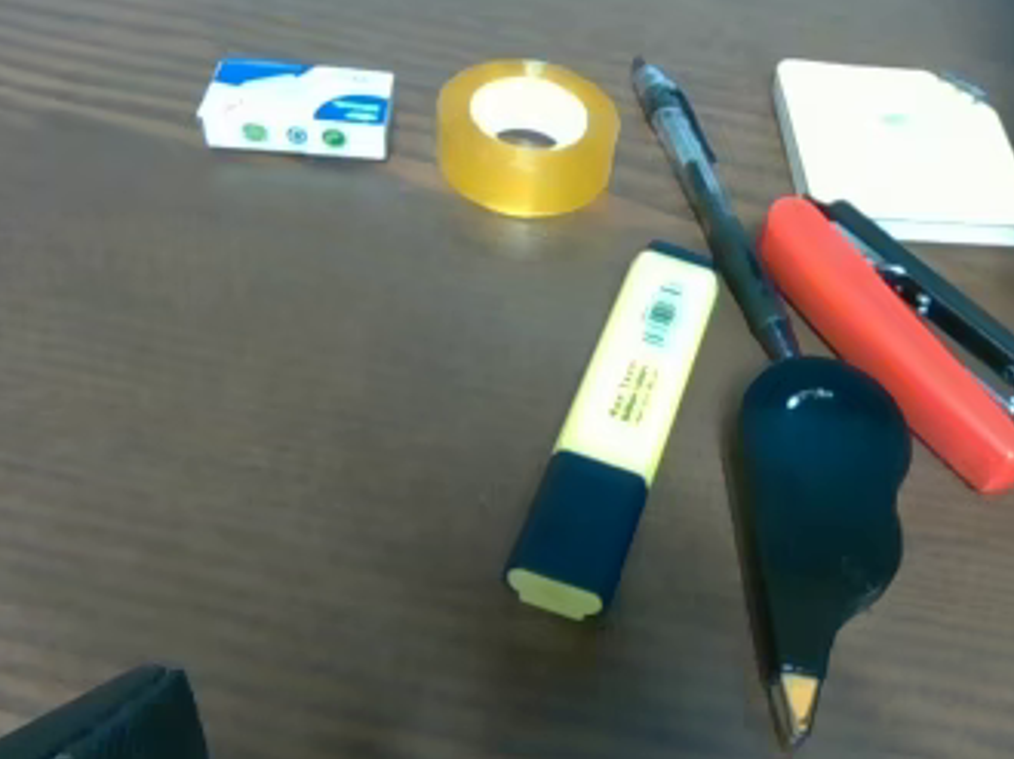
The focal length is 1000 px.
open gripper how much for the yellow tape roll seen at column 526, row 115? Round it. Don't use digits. Two inches
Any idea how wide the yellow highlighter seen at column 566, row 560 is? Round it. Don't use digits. One inch
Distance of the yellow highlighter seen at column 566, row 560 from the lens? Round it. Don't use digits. Nine inches
